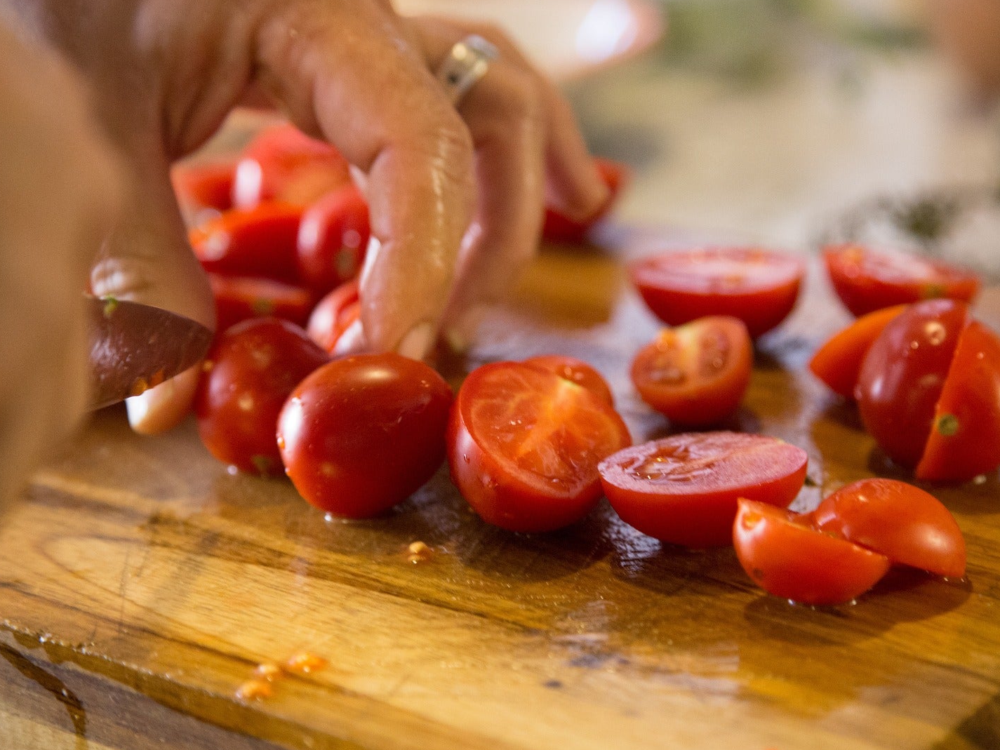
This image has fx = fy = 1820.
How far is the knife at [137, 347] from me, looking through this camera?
31.8 centimetres

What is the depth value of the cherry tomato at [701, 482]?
30.2 centimetres

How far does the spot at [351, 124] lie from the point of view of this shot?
34.4 centimetres

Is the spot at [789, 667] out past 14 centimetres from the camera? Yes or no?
Yes

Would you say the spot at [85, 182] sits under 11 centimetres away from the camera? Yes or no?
No

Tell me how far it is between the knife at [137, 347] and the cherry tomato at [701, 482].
10.1 centimetres

